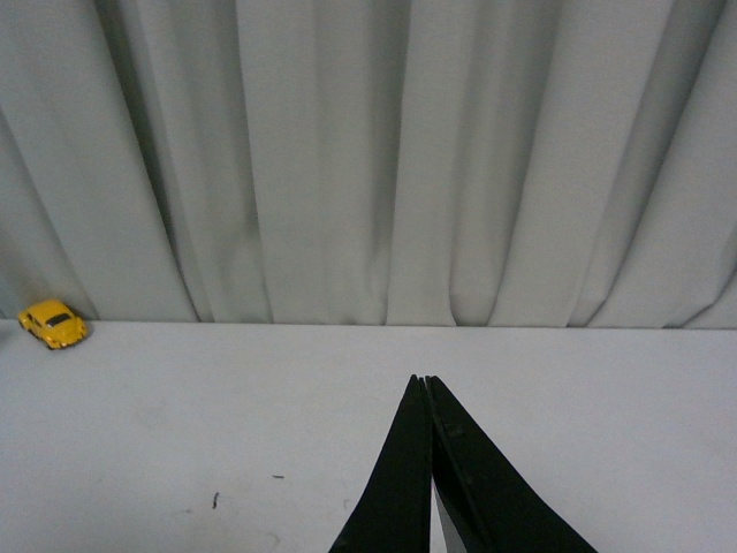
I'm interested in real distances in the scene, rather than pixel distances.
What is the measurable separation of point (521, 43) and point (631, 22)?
0.081 m

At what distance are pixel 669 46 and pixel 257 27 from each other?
344 mm

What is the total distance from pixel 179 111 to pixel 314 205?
0.151 metres

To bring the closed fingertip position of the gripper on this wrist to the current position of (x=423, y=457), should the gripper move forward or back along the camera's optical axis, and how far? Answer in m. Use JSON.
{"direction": "back", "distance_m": 0.026}

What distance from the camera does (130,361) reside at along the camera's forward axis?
53.3 cm

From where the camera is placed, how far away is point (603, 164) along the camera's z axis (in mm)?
414

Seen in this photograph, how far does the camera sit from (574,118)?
39.2 cm

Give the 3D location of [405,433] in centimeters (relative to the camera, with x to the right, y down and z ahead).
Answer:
(0.6, 2.6, 7.9)

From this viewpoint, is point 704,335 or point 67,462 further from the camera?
point 704,335

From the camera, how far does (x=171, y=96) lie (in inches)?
16.03

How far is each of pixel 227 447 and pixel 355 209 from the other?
263 mm

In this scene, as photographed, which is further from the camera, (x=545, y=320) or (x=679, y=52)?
(x=545, y=320)

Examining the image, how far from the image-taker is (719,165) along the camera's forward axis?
0.412 metres

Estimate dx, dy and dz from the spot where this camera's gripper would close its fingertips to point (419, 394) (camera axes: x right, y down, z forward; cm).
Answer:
(0.2, -0.1, -1.1)

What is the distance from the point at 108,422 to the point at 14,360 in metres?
0.182

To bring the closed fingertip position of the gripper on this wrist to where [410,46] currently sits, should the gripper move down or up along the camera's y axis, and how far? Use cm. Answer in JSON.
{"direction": "up", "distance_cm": 21.1}

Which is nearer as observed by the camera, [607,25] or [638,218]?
[607,25]

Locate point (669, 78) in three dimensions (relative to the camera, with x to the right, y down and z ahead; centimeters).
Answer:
(26.2, -17.7, 39.6)

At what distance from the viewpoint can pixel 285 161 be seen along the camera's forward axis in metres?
0.437

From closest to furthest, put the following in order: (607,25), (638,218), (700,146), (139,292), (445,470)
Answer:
(445,470), (607,25), (700,146), (638,218), (139,292)

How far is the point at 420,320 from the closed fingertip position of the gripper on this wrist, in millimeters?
474

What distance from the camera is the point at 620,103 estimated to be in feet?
1.251

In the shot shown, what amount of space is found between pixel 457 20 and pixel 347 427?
14.56 inches

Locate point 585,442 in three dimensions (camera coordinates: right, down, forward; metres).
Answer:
(0.205, 0.152, 0.431)

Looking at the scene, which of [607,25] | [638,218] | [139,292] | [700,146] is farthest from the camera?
[139,292]

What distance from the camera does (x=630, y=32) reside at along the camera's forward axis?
351 mm

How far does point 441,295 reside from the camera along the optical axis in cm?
53.6
